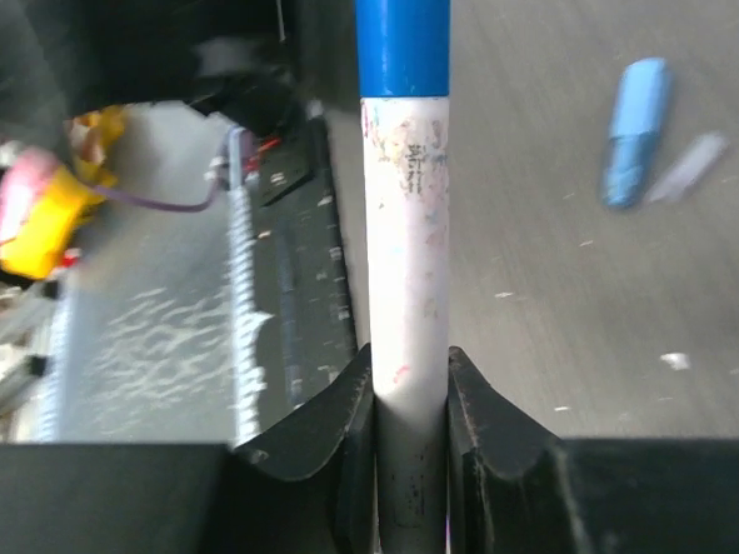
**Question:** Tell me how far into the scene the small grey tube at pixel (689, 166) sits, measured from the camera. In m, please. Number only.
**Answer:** 0.272

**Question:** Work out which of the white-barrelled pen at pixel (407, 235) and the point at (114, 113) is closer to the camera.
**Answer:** white-barrelled pen at pixel (407, 235)

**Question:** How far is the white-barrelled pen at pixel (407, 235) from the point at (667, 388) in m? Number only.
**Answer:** 0.214

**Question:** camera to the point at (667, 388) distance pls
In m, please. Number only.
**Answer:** 0.248

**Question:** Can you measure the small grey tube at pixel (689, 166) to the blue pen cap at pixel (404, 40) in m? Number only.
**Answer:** 0.250

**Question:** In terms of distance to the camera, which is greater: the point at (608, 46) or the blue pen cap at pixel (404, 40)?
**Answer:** point at (608, 46)

